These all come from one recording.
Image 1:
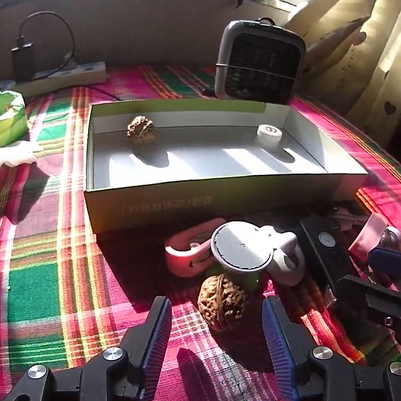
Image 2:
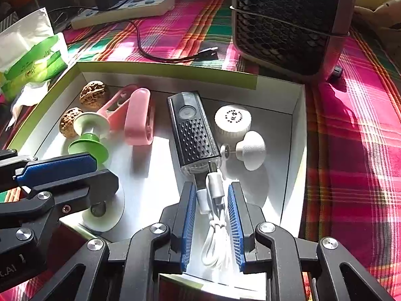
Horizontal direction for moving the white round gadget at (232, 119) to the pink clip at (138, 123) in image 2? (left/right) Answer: left
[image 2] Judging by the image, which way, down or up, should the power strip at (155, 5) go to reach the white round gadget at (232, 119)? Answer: down
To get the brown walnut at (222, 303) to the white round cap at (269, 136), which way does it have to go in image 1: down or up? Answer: up
